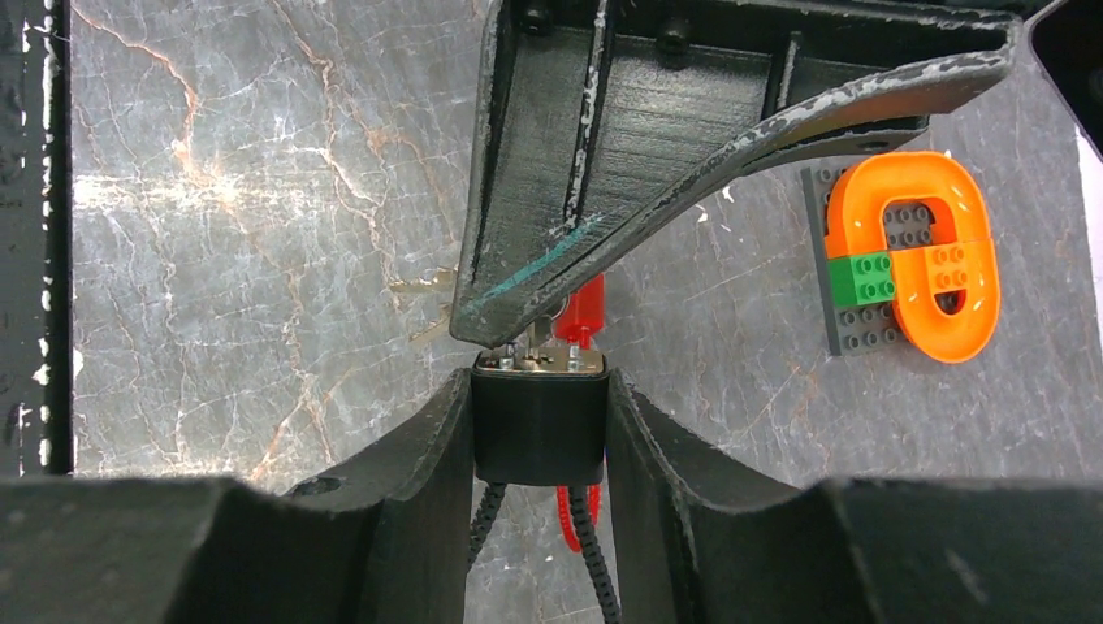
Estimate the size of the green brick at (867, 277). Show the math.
True span: about 3.6 cm
Opposite edges: (832, 284), (890, 274)
Span in the image = sqrt((890 - 832)^2 + (284 - 274)^2) = 59 px
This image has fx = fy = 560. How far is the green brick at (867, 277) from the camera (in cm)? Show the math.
Depth = focal length * true span / span in the image = 560 * 3.6 / 59 = 34.2 cm
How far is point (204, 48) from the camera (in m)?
0.28
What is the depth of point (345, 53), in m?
0.29
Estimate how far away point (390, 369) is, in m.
0.29
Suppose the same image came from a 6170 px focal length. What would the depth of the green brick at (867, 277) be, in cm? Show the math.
Depth = focal length * true span / span in the image = 6170 * 3.6 / 59 = 376.5 cm
